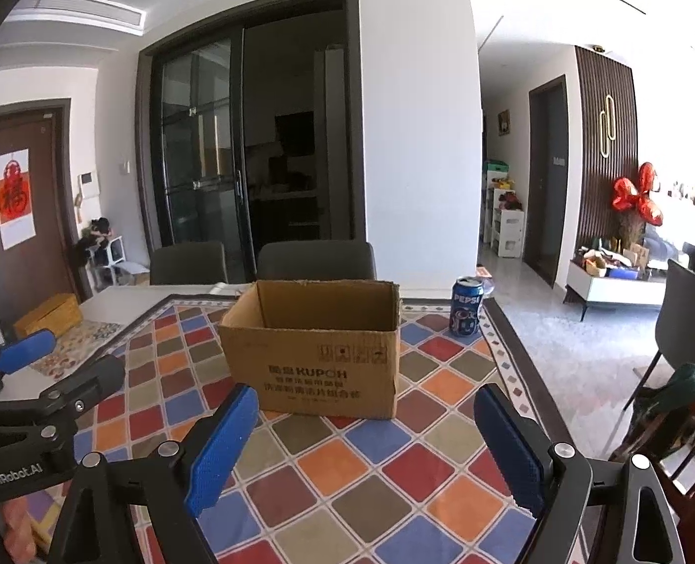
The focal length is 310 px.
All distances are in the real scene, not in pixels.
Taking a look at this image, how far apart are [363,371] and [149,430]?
0.36 m

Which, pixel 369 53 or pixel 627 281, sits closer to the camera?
pixel 369 53

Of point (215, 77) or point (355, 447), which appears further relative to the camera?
point (215, 77)

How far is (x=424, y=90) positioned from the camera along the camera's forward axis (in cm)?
127.0

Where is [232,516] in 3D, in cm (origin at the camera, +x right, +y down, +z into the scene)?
(-13.5, 26.1, 25.2)

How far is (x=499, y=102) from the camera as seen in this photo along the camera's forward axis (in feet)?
11.36

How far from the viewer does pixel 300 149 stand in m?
2.20

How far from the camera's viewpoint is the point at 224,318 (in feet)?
1.28

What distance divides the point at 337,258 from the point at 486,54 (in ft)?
10.17

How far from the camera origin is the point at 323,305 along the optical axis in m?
0.50

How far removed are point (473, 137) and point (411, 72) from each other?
453mm

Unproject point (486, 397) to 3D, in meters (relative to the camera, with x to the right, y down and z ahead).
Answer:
(0.053, 0.044, 0.102)

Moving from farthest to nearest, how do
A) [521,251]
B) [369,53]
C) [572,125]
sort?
[521,251] → [572,125] → [369,53]

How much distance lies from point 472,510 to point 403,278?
4.752 ft

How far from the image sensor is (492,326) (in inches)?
23.92

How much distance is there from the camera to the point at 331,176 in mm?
1732

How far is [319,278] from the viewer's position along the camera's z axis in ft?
3.03

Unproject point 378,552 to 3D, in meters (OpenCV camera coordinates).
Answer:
(0.026, 0.267, 0.214)

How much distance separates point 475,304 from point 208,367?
0.53 m

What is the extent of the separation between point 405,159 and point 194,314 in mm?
1192

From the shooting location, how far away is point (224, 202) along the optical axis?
71.23 inches

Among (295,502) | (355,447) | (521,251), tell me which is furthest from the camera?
(521,251)

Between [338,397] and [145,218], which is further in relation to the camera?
[145,218]
